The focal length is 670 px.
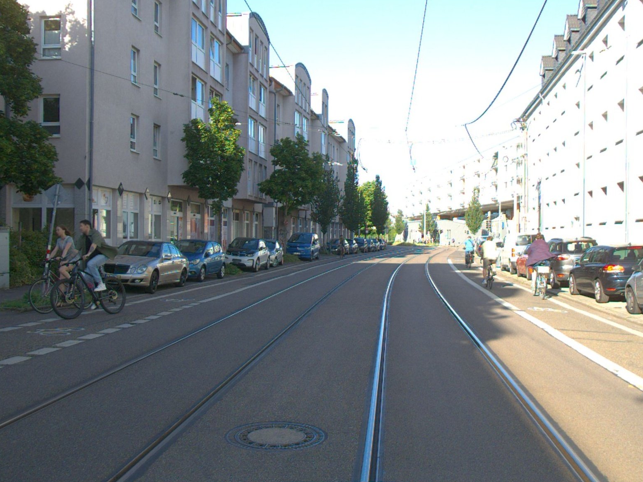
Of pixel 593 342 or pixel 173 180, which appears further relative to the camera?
pixel 173 180

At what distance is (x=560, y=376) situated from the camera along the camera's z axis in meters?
7.61

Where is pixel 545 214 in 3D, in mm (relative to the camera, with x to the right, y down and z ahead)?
(14749, -1670, 44072)

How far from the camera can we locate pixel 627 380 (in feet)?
24.7

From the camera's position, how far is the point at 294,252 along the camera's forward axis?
46.3 meters

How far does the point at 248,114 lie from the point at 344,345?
34731 millimetres

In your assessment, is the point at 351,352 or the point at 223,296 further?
the point at 223,296

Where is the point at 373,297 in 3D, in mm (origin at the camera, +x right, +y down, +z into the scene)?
(1346, 1395, 17442)

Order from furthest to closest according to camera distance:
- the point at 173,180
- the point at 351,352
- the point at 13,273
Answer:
1. the point at 173,180
2. the point at 13,273
3. the point at 351,352

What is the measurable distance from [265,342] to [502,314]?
592 cm

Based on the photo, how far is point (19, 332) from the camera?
1067cm

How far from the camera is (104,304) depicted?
1354 cm

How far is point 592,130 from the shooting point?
32.1m

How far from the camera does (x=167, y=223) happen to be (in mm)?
31661

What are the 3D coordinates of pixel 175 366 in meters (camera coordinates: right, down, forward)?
(-1.74, 1.43, 7.99)

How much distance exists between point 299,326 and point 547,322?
15.6 feet

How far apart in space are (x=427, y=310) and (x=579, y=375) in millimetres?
6579

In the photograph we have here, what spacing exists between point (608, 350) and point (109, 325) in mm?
8098

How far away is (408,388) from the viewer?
273 inches

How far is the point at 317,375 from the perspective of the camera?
7.42 meters

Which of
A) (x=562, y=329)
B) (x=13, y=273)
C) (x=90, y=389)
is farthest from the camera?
(x=13, y=273)

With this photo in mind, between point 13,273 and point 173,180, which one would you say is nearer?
point 13,273

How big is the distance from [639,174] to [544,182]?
19.9 m
